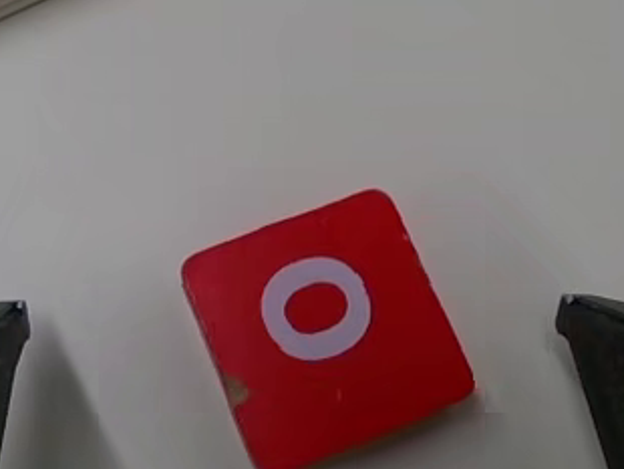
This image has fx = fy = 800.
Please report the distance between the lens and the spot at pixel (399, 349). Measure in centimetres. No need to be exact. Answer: 10 cm
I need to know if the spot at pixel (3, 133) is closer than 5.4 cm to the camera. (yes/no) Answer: no
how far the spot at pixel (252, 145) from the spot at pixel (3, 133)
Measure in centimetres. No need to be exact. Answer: 4 cm
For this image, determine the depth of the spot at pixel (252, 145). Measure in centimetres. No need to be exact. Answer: 12 cm
